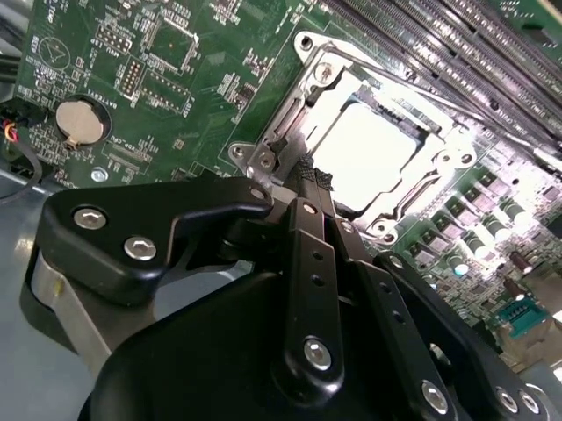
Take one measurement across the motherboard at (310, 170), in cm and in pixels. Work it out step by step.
Real span ≈ 24.2 cm
Edges: (54, 170), (551, 170)
Span in the image = 551 - 54 = 497 px
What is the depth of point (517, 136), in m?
0.159
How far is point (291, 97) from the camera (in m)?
0.146
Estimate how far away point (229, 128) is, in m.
0.158
